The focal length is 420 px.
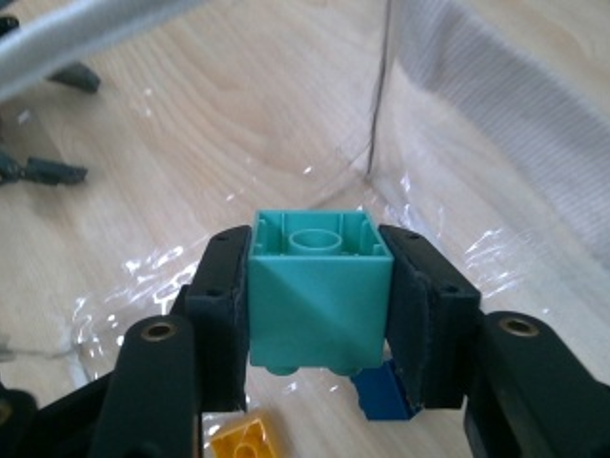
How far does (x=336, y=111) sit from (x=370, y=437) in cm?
21.4

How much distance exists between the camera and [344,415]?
0.25 meters

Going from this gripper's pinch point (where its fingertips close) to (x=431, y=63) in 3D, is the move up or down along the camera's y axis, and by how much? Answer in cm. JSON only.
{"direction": "up", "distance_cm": 5.5}

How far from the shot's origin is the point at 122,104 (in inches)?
12.62

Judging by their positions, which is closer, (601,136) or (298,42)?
(601,136)

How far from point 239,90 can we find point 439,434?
26.5cm

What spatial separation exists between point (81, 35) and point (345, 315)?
3.12 inches

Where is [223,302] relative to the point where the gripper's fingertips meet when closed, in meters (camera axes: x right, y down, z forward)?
(-0.016, 0.006, -0.043)

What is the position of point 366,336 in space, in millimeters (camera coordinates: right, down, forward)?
(13, 23, 91)

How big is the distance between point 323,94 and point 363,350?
0.25m

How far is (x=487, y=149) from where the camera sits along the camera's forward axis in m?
0.28

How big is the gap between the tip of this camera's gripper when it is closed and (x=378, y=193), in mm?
176

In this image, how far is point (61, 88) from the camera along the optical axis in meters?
0.33

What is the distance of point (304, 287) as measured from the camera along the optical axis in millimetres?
88

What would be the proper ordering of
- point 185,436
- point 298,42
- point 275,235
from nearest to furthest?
point 185,436 < point 275,235 < point 298,42

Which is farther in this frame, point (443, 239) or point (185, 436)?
point (443, 239)

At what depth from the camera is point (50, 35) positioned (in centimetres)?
7.8

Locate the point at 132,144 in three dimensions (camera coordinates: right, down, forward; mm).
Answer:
(-132, -65, 310)

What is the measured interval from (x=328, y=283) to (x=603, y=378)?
23.2 centimetres

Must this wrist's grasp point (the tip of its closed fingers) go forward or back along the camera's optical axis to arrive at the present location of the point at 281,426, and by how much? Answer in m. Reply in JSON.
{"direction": "forward", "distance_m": 0.134}

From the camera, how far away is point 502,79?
0.12 metres

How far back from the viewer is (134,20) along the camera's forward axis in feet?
0.27

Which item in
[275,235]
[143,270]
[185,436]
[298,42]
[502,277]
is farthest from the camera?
[298,42]

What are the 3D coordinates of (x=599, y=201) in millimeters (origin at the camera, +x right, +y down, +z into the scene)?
(83, -8, 121)

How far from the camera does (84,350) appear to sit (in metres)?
0.27

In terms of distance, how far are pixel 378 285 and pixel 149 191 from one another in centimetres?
24.9

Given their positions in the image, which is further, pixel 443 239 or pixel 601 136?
pixel 443 239
